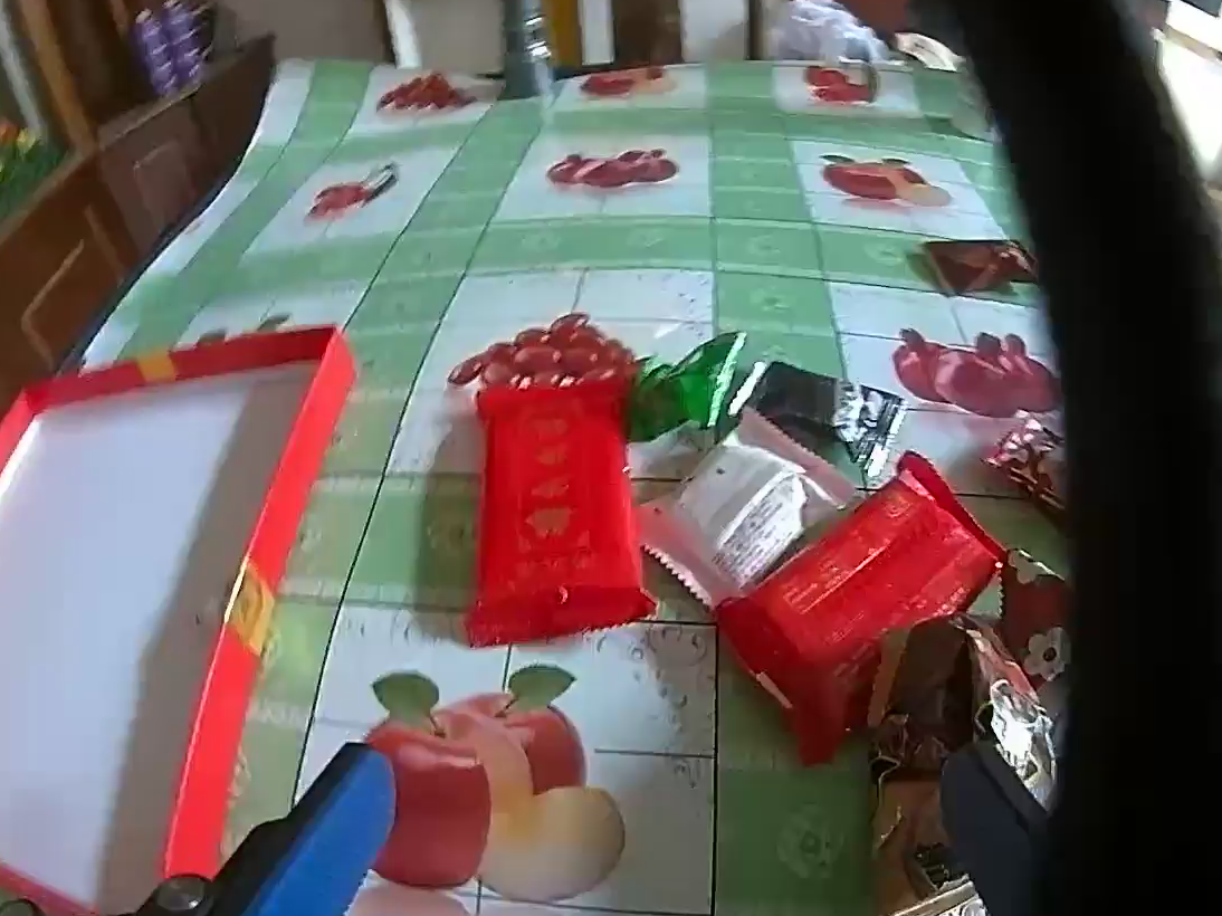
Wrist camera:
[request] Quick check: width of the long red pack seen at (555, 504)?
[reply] 5.5 centimetres
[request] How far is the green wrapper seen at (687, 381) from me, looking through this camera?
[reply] 25.3 centimetres
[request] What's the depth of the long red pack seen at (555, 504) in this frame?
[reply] 23.8 centimetres
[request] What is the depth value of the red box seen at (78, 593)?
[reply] 22.7 centimetres
